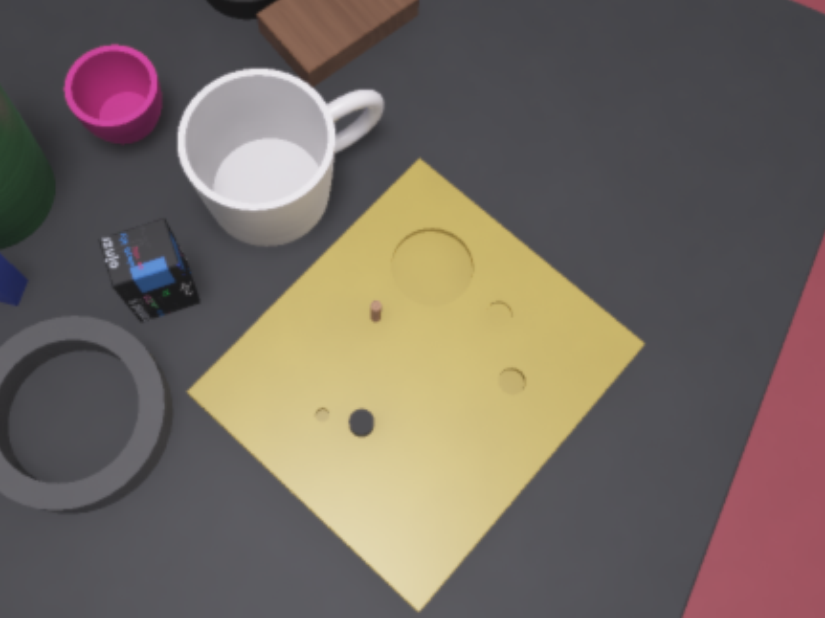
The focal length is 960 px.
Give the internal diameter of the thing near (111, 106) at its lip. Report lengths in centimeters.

around 4.5 centimeters

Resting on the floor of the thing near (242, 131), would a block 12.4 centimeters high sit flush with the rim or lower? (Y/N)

N

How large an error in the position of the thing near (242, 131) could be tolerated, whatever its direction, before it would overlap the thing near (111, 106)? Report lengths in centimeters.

around 3.3 centimeters

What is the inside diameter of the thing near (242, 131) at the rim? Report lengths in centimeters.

around 7.6 centimeters

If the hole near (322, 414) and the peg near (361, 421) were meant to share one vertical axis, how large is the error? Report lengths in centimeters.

around 2.2 centimeters

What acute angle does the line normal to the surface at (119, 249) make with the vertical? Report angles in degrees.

around 0°

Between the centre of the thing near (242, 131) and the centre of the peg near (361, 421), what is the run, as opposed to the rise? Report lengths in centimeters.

around 15.2 centimeters

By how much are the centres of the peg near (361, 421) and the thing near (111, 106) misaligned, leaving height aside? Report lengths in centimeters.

around 23.7 centimeters

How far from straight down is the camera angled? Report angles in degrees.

around 17°

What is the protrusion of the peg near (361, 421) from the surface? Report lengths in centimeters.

around 1.1 centimeters

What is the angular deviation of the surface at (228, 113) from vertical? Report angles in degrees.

around 5°

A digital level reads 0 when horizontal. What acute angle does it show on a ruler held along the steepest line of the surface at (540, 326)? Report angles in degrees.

around 0°

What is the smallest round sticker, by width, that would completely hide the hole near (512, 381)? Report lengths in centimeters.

around 1.5 centimeters

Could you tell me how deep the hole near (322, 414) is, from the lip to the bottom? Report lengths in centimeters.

around 0.6 centimeters

